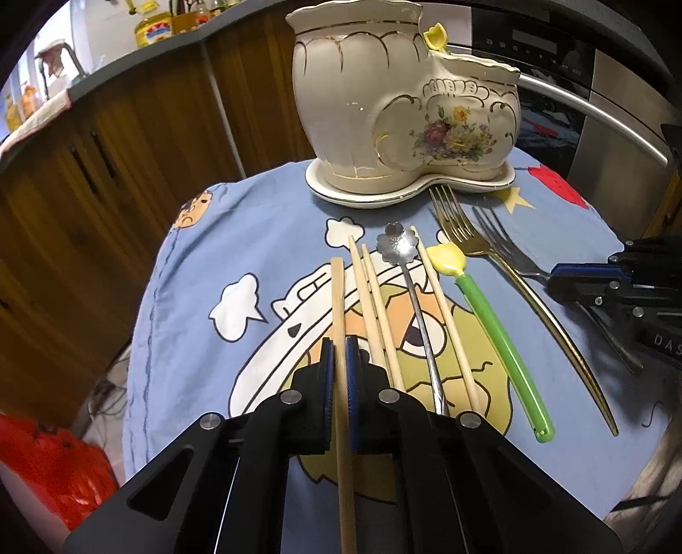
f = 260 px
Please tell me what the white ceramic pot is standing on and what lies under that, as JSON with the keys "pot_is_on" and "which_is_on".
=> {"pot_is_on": "white saucer", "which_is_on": "blue printed cloth"}
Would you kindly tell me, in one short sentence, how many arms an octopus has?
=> An octopus has eight arms.
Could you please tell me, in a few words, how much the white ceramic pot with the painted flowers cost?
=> Can't tell from the photo.
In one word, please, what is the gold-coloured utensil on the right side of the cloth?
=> Fork
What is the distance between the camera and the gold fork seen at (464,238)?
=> The estimated depth of the gold fork seen at (464,238) from the camera is 6.5 inches.
